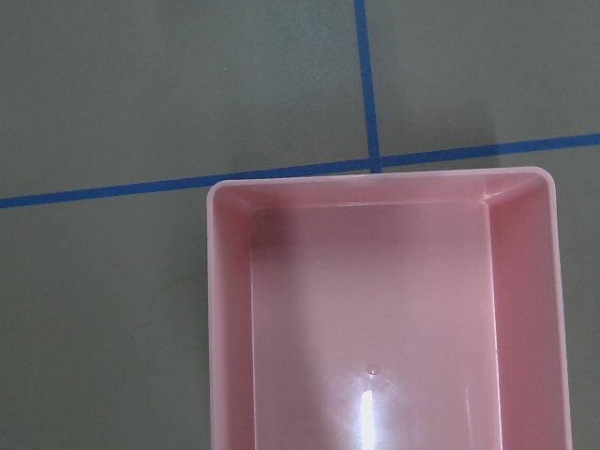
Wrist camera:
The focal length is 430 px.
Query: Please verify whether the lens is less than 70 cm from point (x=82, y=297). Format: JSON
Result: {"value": true}
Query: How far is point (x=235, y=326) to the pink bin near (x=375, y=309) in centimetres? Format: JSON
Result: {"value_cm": 13.0}
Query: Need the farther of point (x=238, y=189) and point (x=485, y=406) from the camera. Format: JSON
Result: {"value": "point (x=485, y=406)"}
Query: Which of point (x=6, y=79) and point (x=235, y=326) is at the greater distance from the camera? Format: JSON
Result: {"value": "point (x=6, y=79)"}
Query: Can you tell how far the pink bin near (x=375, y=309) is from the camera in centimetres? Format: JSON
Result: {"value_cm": 40.2}
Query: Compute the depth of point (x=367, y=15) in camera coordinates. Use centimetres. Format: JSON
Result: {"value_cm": 42.3}
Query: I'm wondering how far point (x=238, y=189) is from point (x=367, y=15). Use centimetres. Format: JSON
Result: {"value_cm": 23.0}
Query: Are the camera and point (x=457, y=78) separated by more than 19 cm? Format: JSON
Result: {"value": true}
